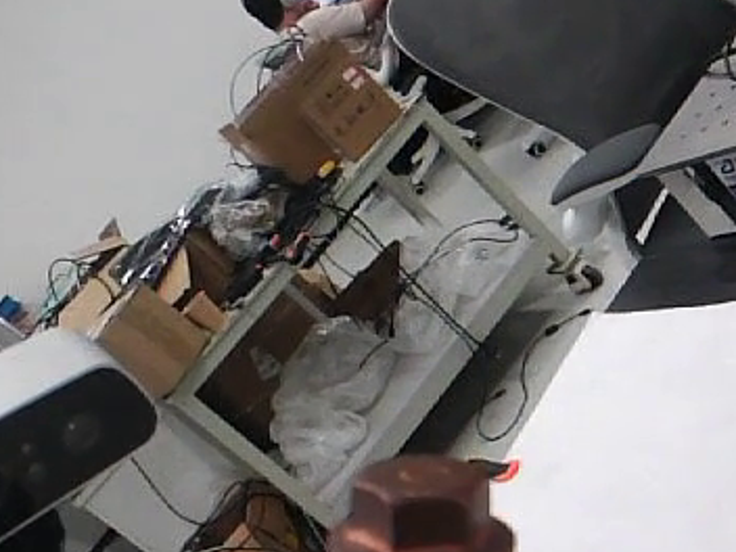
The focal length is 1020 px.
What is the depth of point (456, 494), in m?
0.102
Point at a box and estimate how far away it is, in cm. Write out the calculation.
Pixel: (147, 337)
Edges: (109, 308), (186, 369)
Size in the image = √((186 - 109)² + (369 - 308)²) = 98 px
Actual size ≈ 21.2 cm
Distance from the camera = focal length × actual size / size in the image = 1020 × 21.2 / 98 = 220.7 cm
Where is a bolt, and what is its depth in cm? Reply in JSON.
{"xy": [417, 525], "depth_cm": 10.2}
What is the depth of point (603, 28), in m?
1.456
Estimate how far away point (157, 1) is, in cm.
373.2
